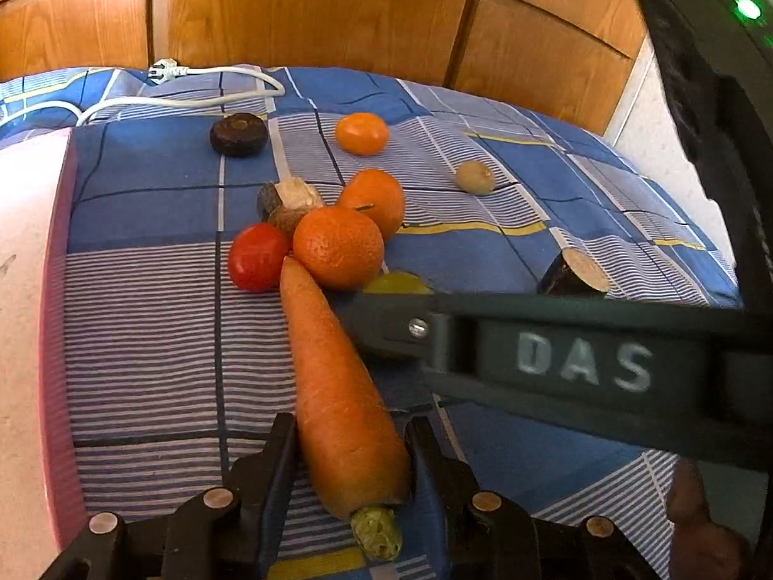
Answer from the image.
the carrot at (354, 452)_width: 2.5 cm
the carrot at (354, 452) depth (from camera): 9.6 cm
